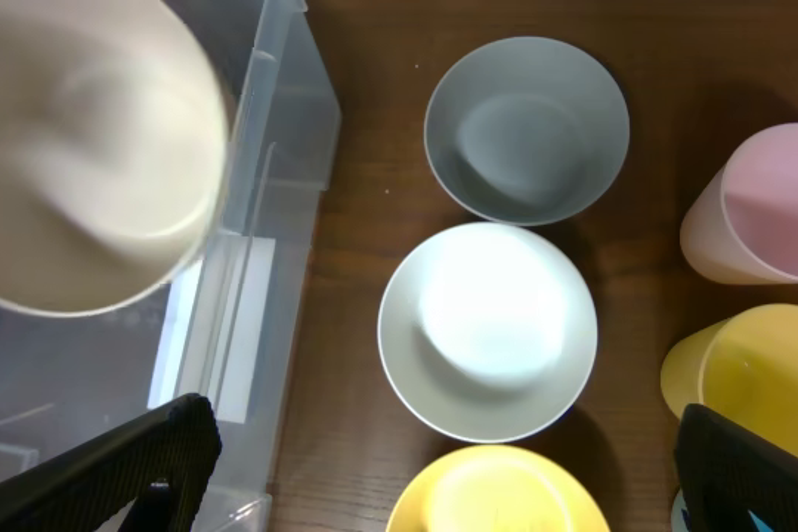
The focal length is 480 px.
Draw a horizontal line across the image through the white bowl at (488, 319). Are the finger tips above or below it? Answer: The finger tips appear below the white bowl at (488, 319) in the image.
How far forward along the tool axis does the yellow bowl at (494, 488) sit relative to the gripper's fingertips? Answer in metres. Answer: Close to 0.133 metres.
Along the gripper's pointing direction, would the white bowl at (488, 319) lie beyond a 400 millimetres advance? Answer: Nope.
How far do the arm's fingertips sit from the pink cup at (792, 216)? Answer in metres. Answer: 0.278 metres.
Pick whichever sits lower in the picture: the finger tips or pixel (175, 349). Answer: In the picture, the finger tips appear lower than pixel (175, 349).
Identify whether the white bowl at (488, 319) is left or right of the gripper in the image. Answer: Right, no doubt.
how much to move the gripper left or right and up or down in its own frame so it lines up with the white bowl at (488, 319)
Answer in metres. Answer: Aligning the claw with the white bowl at (488, 319) in the gripper's frame takes 0.030 metres to the right and 0.087 metres down.
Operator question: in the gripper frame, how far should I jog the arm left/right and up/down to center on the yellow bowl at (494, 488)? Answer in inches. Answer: Go 1.3 inches to the right and 6.7 inches down.
